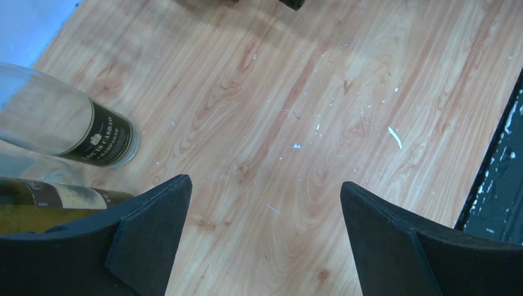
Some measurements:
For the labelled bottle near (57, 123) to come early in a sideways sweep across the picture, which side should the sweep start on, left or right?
Left
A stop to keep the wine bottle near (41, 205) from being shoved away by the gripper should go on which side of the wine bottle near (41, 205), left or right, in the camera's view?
Left
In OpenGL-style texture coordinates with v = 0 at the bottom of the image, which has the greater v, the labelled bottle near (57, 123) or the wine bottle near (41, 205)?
The labelled bottle
